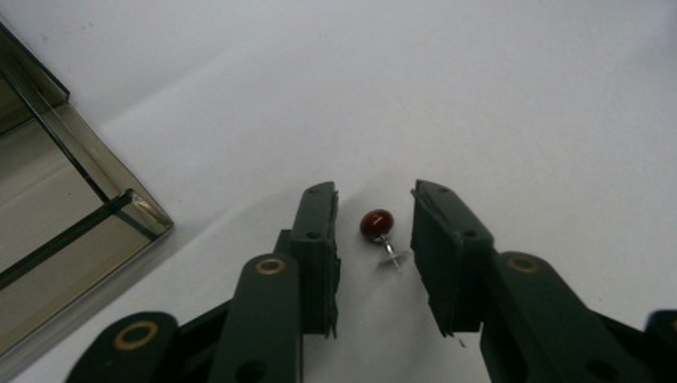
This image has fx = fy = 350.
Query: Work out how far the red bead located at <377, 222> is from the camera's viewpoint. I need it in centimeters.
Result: 10.8 centimeters
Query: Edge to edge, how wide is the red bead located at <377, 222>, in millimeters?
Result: 10 millimeters
